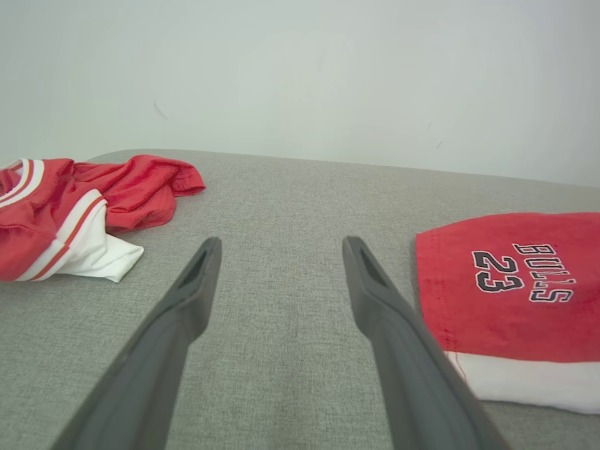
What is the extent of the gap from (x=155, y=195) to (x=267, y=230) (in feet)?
0.36

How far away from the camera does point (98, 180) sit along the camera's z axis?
0.931 feet

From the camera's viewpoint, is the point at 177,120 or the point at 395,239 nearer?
the point at 395,239

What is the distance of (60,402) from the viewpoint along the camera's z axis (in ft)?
0.49

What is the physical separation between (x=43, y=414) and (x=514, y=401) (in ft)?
0.83

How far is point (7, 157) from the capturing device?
60.5 centimetres

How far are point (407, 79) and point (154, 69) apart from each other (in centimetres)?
46.6

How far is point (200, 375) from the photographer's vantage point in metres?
0.17

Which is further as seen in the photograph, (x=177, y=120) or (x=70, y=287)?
(x=177, y=120)

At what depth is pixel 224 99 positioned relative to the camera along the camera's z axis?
0.57 metres

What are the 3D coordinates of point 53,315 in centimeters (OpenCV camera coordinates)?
(-16.1, 6.0, 18.5)

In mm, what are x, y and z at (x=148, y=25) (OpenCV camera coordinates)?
(-266, -353, 498)

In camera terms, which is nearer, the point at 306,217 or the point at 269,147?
the point at 306,217

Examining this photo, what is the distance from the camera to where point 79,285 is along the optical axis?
0.20 metres

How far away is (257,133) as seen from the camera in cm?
60.2

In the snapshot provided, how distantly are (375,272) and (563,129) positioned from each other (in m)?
0.75

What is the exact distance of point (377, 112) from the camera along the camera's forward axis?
589 mm
